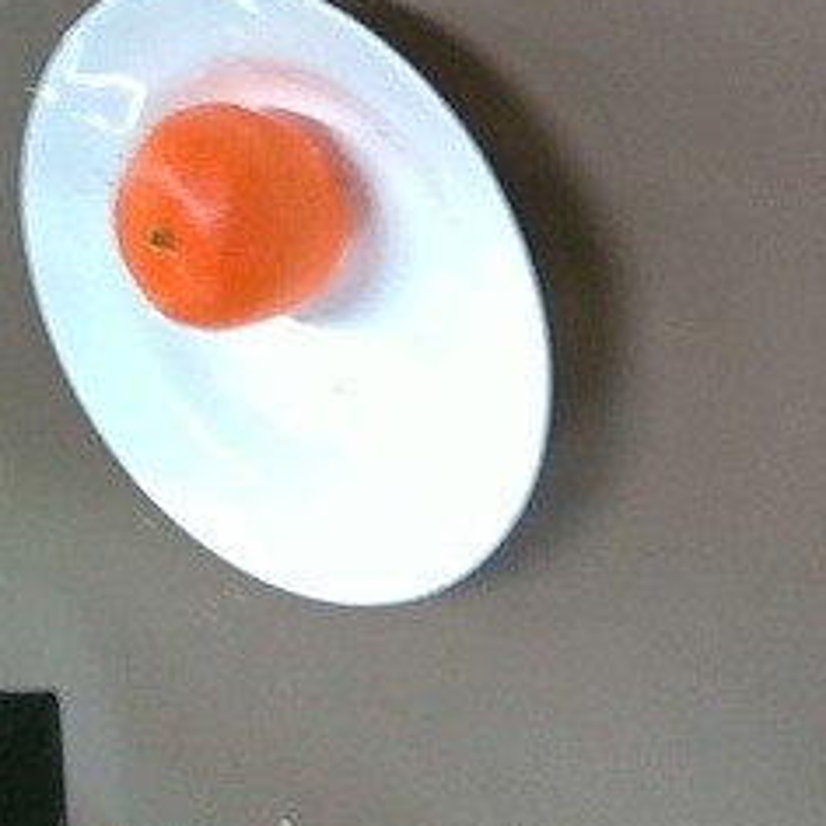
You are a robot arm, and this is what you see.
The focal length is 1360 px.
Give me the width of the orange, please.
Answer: 7.2 cm
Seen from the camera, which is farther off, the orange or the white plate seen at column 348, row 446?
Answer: The white plate
